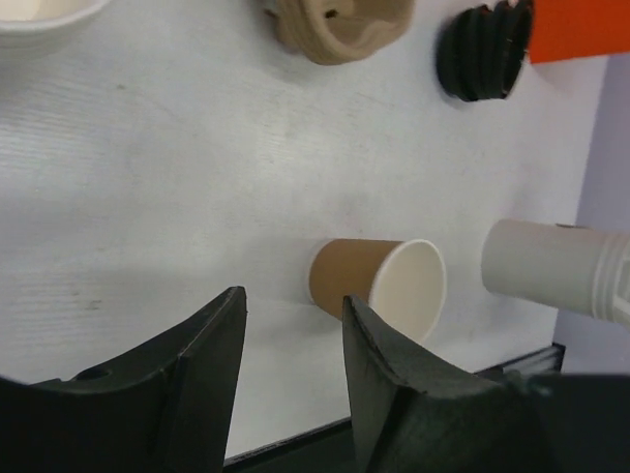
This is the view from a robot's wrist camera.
Right now, the cup at 396,276 is 0.220 m from the gripper tips.
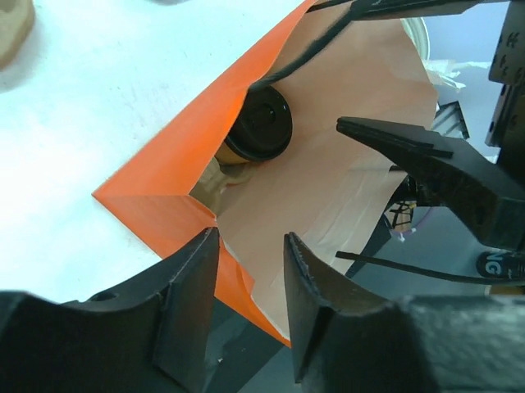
Right now, the orange bag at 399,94 is 0.186 m from the gripper tips.
